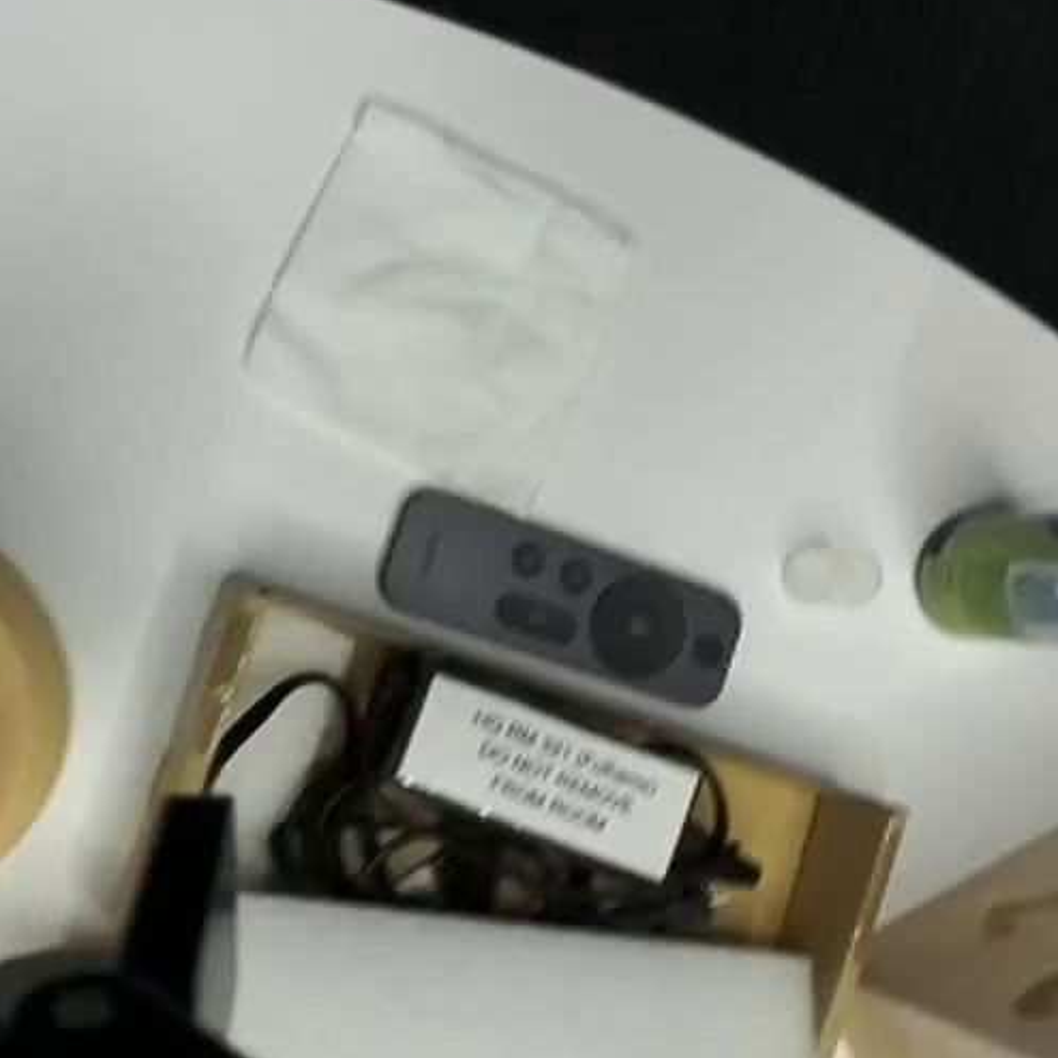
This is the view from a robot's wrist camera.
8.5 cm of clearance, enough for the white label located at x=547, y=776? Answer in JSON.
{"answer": true}
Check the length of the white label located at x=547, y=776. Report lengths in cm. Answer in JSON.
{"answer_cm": 10.1}
